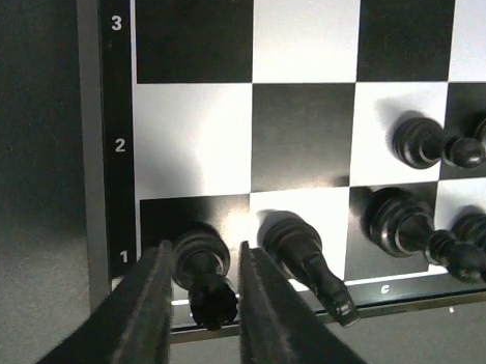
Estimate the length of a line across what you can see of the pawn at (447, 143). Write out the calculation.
Physical size: about 2.3 cm
Edges: (393, 143), (479, 143)
Apparent size = 479 - 393 = 86 px
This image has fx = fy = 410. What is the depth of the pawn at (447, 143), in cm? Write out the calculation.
Distance = focal length * physical size / apparent size = 410 * 2.3 / 86 = 11.0 cm
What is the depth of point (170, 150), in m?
0.111
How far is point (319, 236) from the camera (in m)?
0.121
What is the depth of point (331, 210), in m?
0.123
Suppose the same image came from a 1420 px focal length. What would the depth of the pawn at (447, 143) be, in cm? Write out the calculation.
Distance = focal length * physical size / apparent size = 1420 * 2.3 / 86 = 38.0 cm
